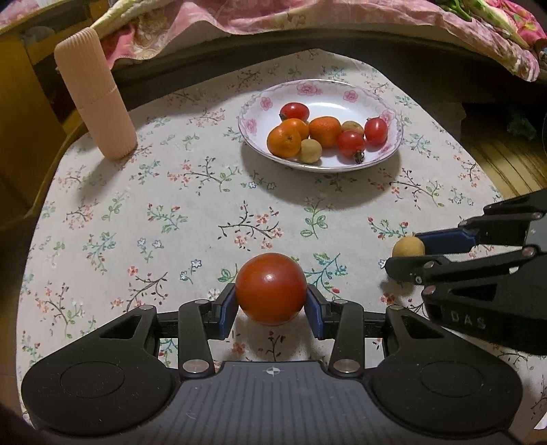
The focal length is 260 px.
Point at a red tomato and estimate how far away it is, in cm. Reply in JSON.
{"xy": [271, 288], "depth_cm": 13.0}
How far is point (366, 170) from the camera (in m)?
0.254
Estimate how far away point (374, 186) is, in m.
0.242
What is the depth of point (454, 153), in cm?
26.4
